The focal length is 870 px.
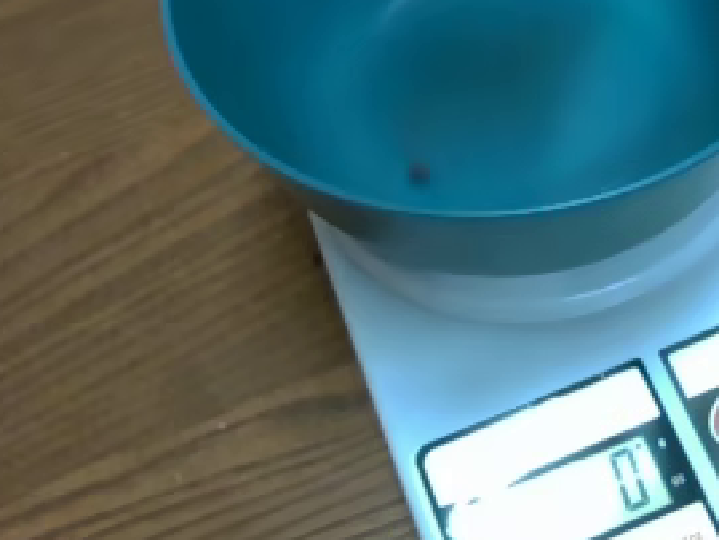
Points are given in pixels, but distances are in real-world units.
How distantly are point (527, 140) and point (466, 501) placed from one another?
11.0cm

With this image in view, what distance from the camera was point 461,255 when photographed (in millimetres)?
199

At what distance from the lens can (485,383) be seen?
0.24 meters

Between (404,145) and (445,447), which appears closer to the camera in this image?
(445,447)

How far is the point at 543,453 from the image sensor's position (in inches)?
8.96

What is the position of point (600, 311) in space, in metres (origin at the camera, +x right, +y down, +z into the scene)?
(0.068, 0.012, 0.238)

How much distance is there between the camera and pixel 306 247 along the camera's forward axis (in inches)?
11.85

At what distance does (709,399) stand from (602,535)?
47 mm

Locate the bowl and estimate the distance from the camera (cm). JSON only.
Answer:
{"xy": [503, 25], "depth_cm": 28.1}

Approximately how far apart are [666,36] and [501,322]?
0.11m

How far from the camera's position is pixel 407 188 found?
0.862 ft

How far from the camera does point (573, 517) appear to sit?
0.22 metres

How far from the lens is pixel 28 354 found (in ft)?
1.01

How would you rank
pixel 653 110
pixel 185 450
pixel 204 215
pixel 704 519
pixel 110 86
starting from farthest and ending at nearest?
pixel 110 86 > pixel 204 215 > pixel 185 450 > pixel 653 110 > pixel 704 519

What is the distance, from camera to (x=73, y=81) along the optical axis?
0.36 m

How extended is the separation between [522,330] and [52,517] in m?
0.15

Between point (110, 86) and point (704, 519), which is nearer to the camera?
point (704, 519)

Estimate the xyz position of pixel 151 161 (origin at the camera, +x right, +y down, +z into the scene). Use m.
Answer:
(-0.073, -0.039, 0.335)
